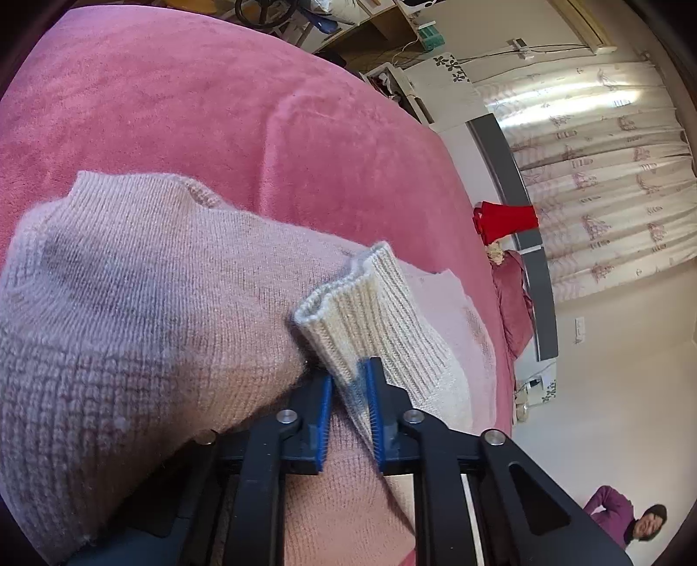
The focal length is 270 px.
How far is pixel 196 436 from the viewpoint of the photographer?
0.191ft

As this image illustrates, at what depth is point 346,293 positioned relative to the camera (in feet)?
0.368

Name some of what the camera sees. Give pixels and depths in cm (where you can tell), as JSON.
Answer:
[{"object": "pink knit garment", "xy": [144, 313]}, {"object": "pink bedspread", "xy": [183, 112], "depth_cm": 11.4}, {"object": "red cloth", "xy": [505, 219], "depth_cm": 137.2}, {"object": "patterned curtains", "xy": [609, 174]}]

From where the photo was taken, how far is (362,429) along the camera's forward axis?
107 millimetres

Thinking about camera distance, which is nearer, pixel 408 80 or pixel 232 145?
pixel 232 145

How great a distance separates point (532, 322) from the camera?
1613 millimetres

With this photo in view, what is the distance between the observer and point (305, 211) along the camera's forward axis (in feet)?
0.606

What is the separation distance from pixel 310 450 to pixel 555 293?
2037mm

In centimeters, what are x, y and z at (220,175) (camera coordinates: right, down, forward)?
(-7.5, -6.9, 13.2)

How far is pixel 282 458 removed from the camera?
0.058 meters

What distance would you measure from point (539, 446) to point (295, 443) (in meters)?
2.379

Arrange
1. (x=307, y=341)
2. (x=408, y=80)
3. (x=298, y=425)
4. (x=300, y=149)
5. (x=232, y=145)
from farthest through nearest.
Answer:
(x=408, y=80)
(x=300, y=149)
(x=232, y=145)
(x=307, y=341)
(x=298, y=425)

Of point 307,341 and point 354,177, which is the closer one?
point 307,341

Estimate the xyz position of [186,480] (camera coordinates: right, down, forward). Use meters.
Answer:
(-0.041, 0.047, 0.044)

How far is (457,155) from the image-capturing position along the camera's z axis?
1392mm

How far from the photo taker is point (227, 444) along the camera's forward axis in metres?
0.060

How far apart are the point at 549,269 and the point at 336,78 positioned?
1781mm

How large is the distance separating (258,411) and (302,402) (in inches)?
0.61
